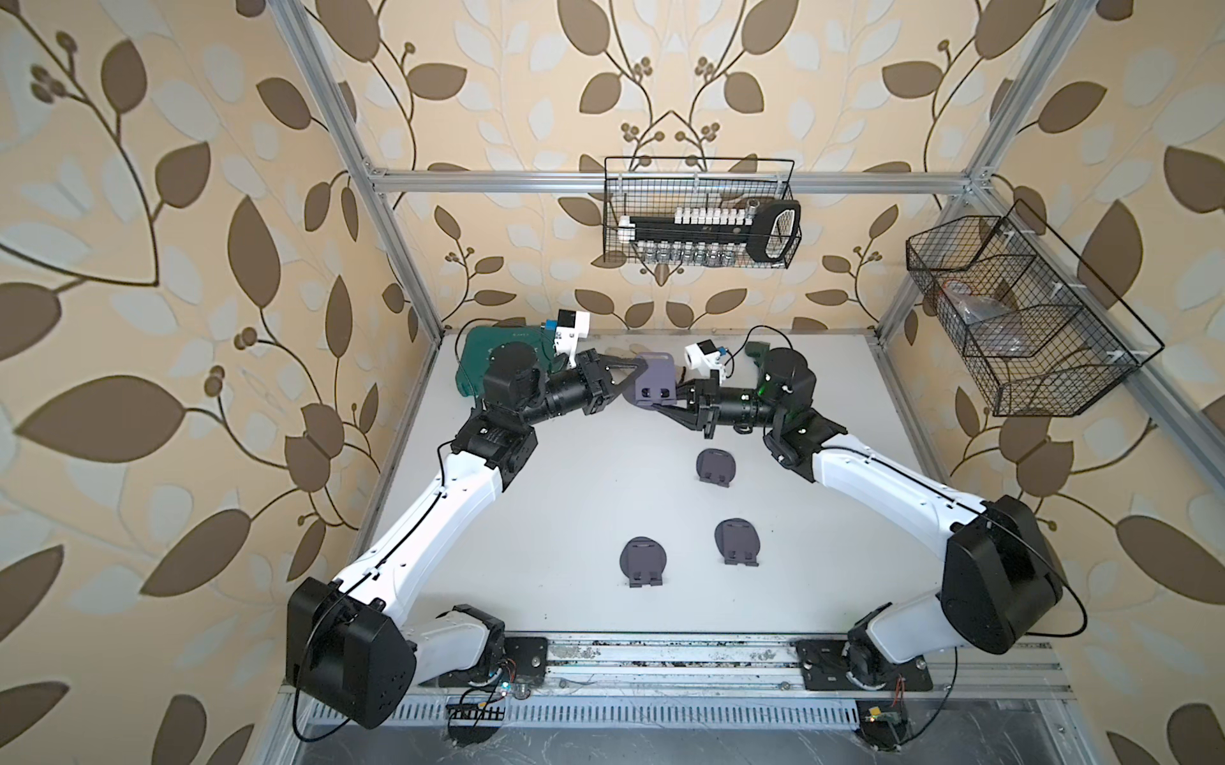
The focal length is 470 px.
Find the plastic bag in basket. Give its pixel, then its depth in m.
(995, 327), 0.713 m
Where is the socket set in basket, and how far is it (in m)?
(766, 230), 0.847 m
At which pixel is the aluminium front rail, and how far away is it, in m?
(571, 667), 0.769 m
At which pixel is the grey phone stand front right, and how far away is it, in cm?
(736, 539), 88.0 cm
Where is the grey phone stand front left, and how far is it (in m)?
(642, 560), 0.855 m
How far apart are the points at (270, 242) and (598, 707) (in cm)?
86.9
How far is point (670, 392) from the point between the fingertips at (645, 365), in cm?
5.3
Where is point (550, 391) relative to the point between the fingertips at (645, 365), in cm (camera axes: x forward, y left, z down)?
-6.8, 12.5, 3.5
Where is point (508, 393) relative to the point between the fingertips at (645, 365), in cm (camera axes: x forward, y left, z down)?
-14.2, 16.1, 3.5
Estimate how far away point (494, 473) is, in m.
0.530
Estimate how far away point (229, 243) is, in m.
0.637
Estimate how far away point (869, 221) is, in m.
1.027
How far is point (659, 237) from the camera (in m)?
0.870
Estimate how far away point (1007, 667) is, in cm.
76.2
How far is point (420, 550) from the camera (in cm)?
45.0
